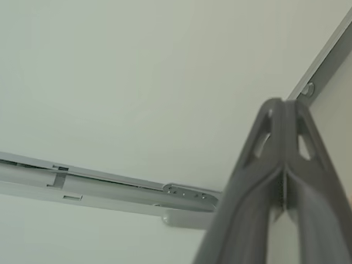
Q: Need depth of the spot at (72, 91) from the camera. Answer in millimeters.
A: 839 mm
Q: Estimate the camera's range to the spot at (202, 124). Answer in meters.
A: 0.901 m
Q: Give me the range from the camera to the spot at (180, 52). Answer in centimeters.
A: 76.5 cm
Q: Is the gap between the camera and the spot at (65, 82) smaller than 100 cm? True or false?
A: true
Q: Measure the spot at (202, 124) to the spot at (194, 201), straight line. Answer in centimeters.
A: 25.6 cm
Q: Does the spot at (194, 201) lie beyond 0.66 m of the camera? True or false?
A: true
